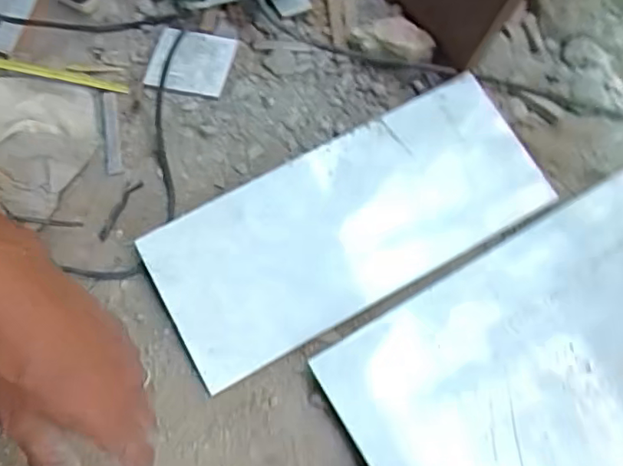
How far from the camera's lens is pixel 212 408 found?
0.515 m

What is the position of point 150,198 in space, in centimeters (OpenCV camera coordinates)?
(-16.9, -3.7, 59.4)

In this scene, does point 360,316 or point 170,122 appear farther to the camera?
point 170,122

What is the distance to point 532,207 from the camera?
578mm

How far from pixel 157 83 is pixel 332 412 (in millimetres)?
414

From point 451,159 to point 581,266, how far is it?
16.5cm

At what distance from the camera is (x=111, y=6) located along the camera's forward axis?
69.1 centimetres

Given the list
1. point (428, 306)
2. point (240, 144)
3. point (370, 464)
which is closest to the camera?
point (370, 464)

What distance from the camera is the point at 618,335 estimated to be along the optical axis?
52.9 cm

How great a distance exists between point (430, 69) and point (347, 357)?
33.9 cm

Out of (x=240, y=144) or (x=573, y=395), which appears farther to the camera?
(x=240, y=144)

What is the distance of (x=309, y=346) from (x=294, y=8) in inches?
15.91

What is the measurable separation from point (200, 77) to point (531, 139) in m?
0.379

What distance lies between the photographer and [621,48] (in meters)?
0.852

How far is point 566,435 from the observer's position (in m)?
0.484

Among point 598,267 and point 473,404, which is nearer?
point 473,404

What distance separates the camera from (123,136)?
0.632 meters

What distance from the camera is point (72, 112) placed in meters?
0.622

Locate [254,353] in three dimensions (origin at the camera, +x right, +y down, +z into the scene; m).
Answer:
(-0.053, 0.112, 0.523)

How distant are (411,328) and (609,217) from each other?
240mm

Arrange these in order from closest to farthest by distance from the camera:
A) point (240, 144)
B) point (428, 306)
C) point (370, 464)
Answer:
point (370, 464) → point (428, 306) → point (240, 144)

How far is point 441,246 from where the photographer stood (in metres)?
0.563

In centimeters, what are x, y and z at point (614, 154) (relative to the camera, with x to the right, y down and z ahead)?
(35.3, -9.2, 65.9)
